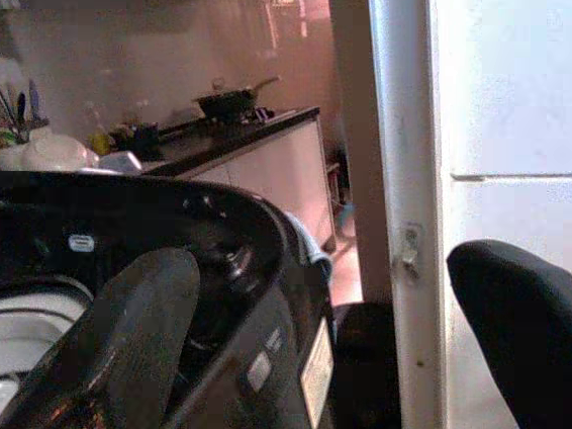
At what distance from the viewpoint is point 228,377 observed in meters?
0.205

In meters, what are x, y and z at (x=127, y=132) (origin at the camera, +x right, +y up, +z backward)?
(-0.459, 0.238, -1.198)

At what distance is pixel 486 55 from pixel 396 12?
0.071 metres

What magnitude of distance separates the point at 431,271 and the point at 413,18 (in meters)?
0.206

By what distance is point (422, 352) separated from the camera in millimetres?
403

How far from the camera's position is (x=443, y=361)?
40.0 centimetres

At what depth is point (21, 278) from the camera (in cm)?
47.2

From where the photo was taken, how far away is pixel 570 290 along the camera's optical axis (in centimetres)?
6.9

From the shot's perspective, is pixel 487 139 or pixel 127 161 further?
pixel 127 161

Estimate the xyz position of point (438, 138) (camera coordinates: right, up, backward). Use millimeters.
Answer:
(119, 59, -321)

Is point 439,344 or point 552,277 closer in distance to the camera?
point 552,277

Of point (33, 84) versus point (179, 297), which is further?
point (33, 84)

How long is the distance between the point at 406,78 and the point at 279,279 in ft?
0.587

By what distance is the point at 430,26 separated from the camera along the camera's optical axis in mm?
290

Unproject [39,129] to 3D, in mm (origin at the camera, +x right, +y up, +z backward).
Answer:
(-636, 220, -1066)

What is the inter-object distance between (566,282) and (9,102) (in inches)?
49.39

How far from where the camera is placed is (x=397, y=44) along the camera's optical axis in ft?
0.993

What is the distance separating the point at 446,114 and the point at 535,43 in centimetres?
7.2

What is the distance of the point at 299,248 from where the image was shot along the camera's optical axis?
0.302 meters

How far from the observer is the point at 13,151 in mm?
980

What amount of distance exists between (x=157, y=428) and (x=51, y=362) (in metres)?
0.027

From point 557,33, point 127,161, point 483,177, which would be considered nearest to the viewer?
point 557,33

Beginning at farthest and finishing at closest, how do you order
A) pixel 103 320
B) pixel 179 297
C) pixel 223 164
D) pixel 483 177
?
pixel 223 164, pixel 483 177, pixel 179 297, pixel 103 320
